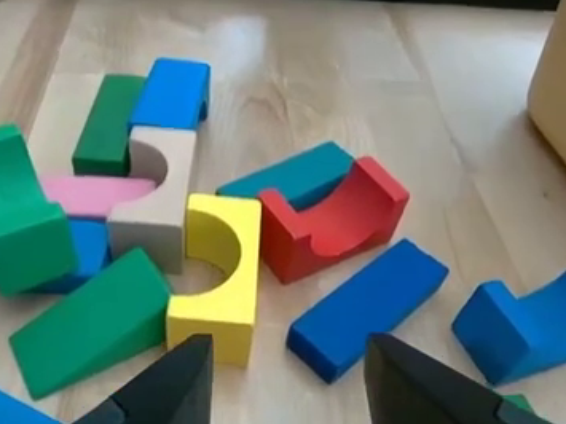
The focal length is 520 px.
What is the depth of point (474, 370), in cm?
19.9
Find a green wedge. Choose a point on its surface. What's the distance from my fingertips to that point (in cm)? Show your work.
Where the fingertips would meet: at (292, 349), depth ≈ 10.9 cm
Green wedge: at (93, 321), depth ≈ 18.5 cm
Ahead = object depth - fingertip depth = 18.5 - 10.9 = 7.6 cm
Right of the fingertips ≈ -6.4 cm
Down from the fingertips ≈ 0.3 cm
Distance = √(ahead² + right² + down²) = √(7.6² + (-6.4)² + 0.3²) = 9.9 cm
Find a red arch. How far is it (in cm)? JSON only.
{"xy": [334, 228], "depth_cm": 23.1}
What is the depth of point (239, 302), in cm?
17.6
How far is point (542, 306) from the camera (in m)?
0.21
